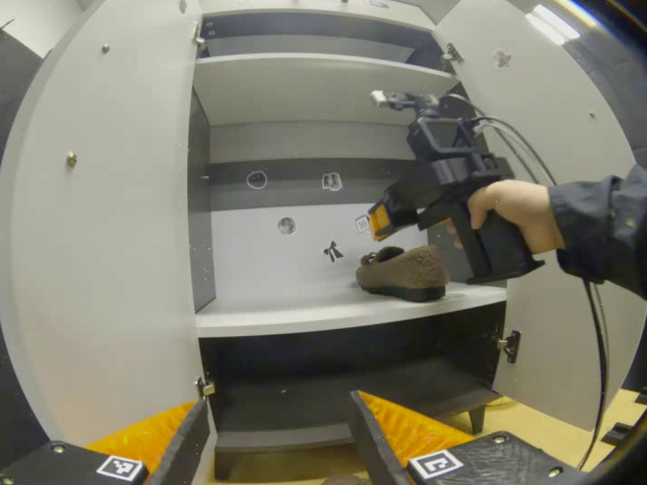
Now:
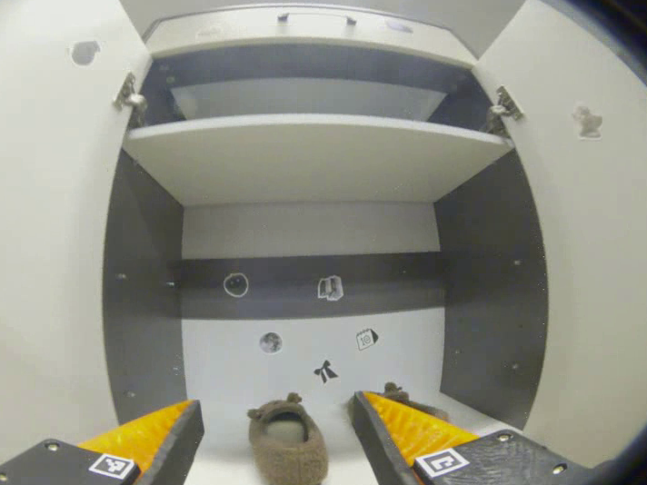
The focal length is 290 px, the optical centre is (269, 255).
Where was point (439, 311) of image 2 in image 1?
hidden
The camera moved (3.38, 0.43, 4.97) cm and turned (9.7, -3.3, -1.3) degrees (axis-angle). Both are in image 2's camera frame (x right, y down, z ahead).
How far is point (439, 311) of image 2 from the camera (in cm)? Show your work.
In image 1: hidden, so can't triangulate
Depth ≈ 51.2 cm
